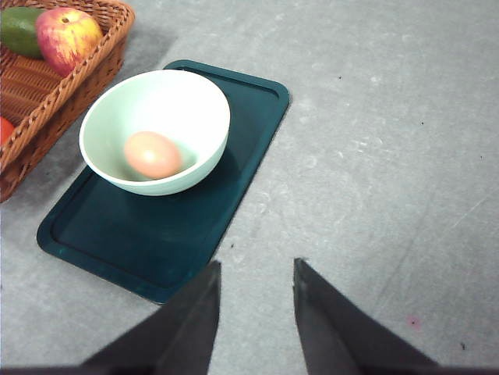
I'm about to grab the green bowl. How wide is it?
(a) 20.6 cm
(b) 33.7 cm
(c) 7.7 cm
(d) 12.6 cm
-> (d) 12.6 cm
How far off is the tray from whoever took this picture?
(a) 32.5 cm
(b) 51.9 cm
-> (a) 32.5 cm
